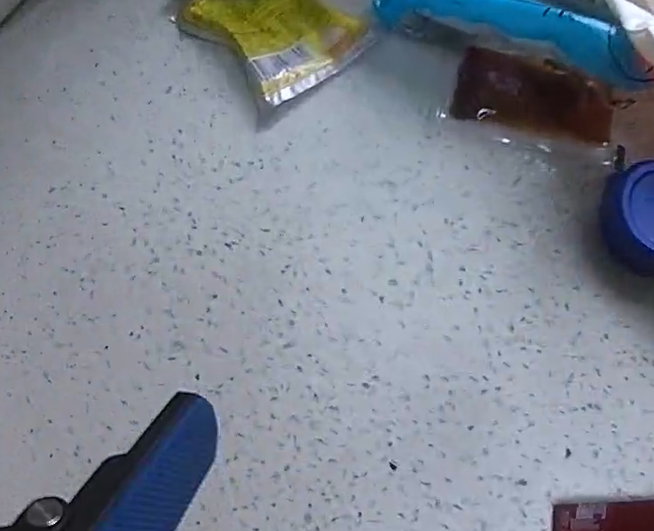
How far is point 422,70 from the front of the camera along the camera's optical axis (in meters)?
0.220

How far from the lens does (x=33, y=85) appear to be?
0.259 m

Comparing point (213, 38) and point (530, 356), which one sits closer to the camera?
point (530, 356)

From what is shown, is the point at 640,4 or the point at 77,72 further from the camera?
the point at 77,72

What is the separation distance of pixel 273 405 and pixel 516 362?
0.287 feet

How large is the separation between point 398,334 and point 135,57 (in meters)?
0.189

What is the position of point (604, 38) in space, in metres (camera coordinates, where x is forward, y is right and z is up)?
(0.160, 0.095, 0.080)

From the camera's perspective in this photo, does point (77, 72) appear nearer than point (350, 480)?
No

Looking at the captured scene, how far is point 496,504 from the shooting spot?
0.546 feet

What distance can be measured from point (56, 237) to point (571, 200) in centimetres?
22.2

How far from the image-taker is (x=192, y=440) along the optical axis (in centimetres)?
10.6

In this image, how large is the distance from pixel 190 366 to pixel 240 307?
0.030 meters

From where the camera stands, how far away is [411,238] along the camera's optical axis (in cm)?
19.8

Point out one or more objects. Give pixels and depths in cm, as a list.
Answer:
- brown sauce packet (531,97): 20.3 cm
- speckled counter (256,315): 20.1 cm
- yellow wrapper (275,33): 23.4 cm

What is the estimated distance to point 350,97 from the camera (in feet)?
0.725

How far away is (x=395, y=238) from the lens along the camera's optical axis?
20.0 centimetres

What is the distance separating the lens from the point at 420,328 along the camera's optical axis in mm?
189

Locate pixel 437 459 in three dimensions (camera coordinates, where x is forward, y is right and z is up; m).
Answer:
(0.175, 0.035, -0.067)
